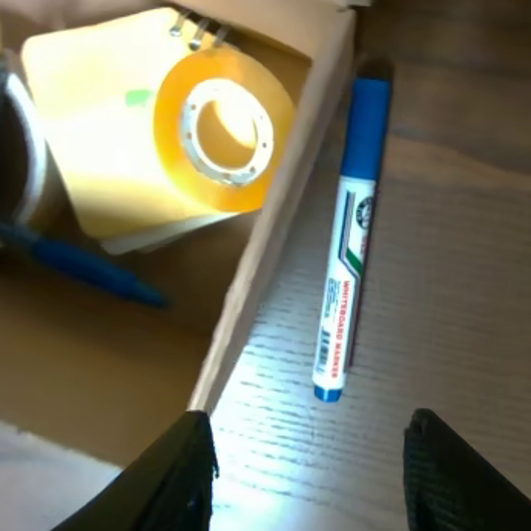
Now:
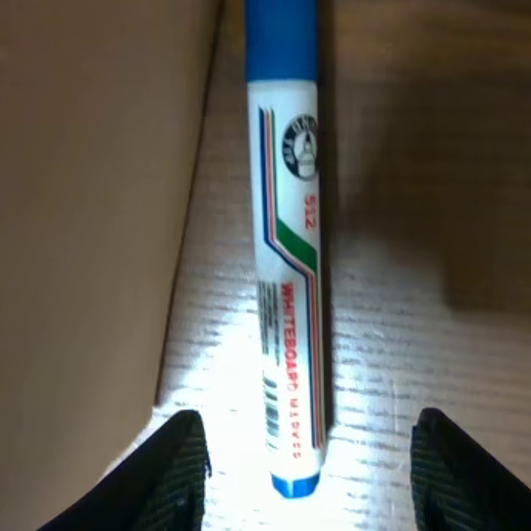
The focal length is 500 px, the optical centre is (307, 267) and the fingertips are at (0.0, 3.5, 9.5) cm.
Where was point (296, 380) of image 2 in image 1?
[342, 333]
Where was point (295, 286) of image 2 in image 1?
[350, 283]
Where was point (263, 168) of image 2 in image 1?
[344, 220]
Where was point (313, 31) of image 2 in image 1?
[378, 154]
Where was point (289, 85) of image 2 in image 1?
[364, 181]
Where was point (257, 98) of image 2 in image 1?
[346, 185]
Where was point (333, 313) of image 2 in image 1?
[362, 300]
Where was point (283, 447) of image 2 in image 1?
[327, 370]
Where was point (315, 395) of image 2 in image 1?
[348, 344]
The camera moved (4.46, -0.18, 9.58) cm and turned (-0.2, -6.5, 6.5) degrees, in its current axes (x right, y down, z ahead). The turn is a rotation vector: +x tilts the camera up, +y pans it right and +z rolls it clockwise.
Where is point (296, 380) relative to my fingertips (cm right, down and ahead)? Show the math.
In image 1: (342, 333)
Lens distortion: small
Corrected for the turn = (342, 333) rotated by (0.2, 6.5, -6.5) degrees = (407, 325)
Disparity in x = 407 - 296 = 111 px
Pixels from centre = 407 - 307 = 100 px
Depth = (focal length * move right - pixels from centre * move ahead) / disparity = (500 * 4.46 - 100 * 9.58) / 111 = (2230 - 958) / 111 = 1272 / 111 = 11.5 cm
Right of the camera = (x - centre x) * depth / focal length = (296 - 307) * 11.5 / 500 = -0.3 cm
Down from the camera = (y - centre y) * depth / focal length = (380 - 267) * 11.5 / 500 = 2.6 cm
Offset = (right, down, depth) - fingertips = (-0.3, 2.6, 11.5) - (0.0, 3.5, 9.5) = (-0.3, -0.9, 2.0) cm
Between the fingers? no
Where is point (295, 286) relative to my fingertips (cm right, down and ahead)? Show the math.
In image 1: (350, 283)
Lens distortion: small
Corrected for the turn = (350, 283) rotated by (0.2, 6.5, -6.5) degrees = (409, 273)
Disparity in x = 409 - 295 = 114 px
Pixels from centre = 409 - 307 = 102 px
Depth = (focal length * move right - pixels from centre * move ahead) / disparity = (500 * 4.46 - 102 * 9.58) / 114 = (2230 - 977.16) / 114 = 1252.84 / 114 = 11.0 cm
Right of the camera = (x - centre x) * depth / focal length = (295 - 307) * 11.0 / 500 = -0.3 cm
Down from the camera = (y - centre y) * depth / focal length = (286 - 267) * 11.0 / 500 = 0.4 cm
Offset = (right, down, depth) - fingertips = (-0.3, 0.4, 11.0) - (0.0, 3.5, 9.5) = (-0.3, -3.1, 1.5) cm
Between the fingers? no
